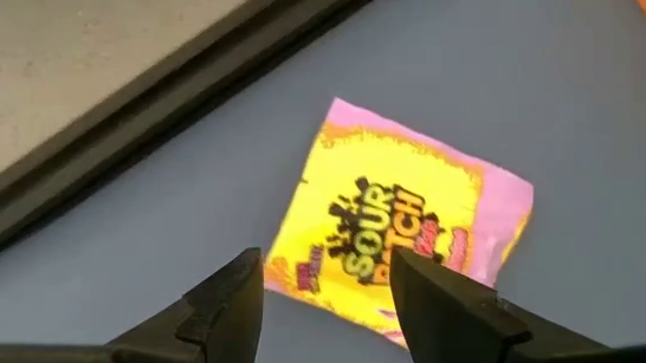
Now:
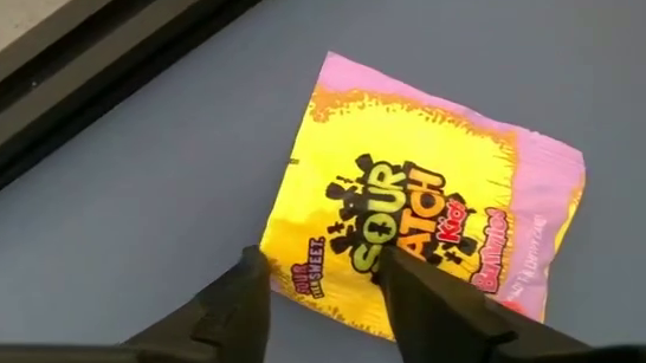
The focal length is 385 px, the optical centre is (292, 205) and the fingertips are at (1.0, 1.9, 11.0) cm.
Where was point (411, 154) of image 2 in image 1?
[399, 178]
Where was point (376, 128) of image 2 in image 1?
[373, 156]
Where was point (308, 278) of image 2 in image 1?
[308, 278]
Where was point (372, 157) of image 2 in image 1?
[367, 179]
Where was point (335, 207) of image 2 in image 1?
[334, 222]
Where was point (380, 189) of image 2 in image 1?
[372, 209]
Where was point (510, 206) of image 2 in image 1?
[472, 227]
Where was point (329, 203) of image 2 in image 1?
[329, 219]
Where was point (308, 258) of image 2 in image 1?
[309, 260]
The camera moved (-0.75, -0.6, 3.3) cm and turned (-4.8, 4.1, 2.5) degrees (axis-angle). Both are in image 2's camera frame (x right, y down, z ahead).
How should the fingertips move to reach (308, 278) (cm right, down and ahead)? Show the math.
In image 1: (308, 278)
Lens distortion: small
Corrected for the turn = (308, 278) rotated by (4.8, -4.1, -2.5) degrees = (283, 245)
Parallax in y = 245 - 278 = -33 px
Pixels from centre = 245 - 205 = 40 px
Depth = (focal length * move down - pixels from centre * move ahead) / parallax = (385 * (-0.6) - 40 * 3.3) / (-33) = (-231 - 132) / (-33) = -363 / (-33) = 11.0 cm
Right of the camera = (x - centre x) * depth / focal length = (308 - 292) * 11.0 / 385 = 0.5 cm
Down from the camera = (y - centre y) * depth / focal length = (278 - 205) * 11.0 / 385 = 2.1 cm
Offset = (right, down, depth) - fingertips = (0.5, 2.1, 11.0) - (1.0, 1.9, 11.0) = (-0.5, 0.2, 0.0) cm
Is that point where the fingertips would close? yes
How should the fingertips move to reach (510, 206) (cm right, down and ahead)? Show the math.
In image 1: (472, 227)
Lens distortion: small
Corrected for the turn = (472, 227) rotated by (4.8, -4.1, -2.5) degrees = (439, 187)
Parallax in x = 439 - 510 = -71 px
Pixels from centre = 439 - 292 = 147 px
Depth = (focal length * move right - pixels from centre * move ahead) / parallax = (385 * (-0.75) - 147 * 3.3) / (-71) = (-288.75 - 485.1) / (-71) = -773.85 / (-71) = 10.9 cm
Right of the camera = (x - centre x) * depth / focal length = (510 - 292) * 10.9 / 385 = 6.2 cm
Down from the camera = (y - centre y) * depth / focal length = (206 - 205) * 10.9 / 385 = 0.0 cm
Offset = (right, down, depth) - fingertips = (6.2, 0.0, 10.9) - (1.0, 1.9, 11.0) = (5.2, -1.9, -0.1) cm
Is that point where the fingertips would close? no
